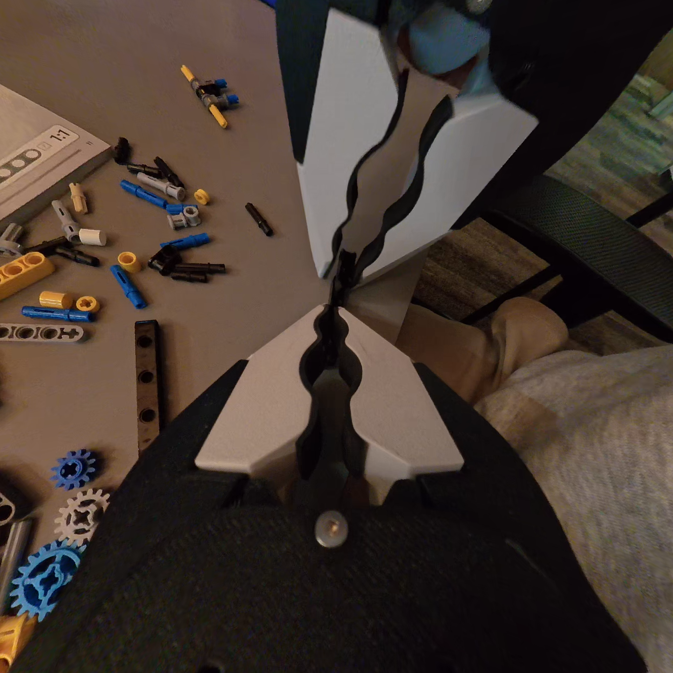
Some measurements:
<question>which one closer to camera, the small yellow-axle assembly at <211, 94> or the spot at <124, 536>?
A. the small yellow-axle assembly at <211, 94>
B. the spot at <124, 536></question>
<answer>B</answer>
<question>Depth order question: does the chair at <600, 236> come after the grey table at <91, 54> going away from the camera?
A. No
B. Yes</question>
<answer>B</answer>
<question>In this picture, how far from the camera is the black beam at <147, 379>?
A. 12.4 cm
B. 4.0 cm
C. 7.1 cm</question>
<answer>A</answer>
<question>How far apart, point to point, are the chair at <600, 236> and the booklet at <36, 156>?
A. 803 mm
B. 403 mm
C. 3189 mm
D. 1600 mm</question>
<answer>B</answer>
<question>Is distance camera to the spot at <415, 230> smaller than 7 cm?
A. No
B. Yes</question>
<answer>A</answer>
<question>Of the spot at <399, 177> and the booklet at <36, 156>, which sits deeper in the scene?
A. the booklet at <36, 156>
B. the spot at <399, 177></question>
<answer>B</answer>
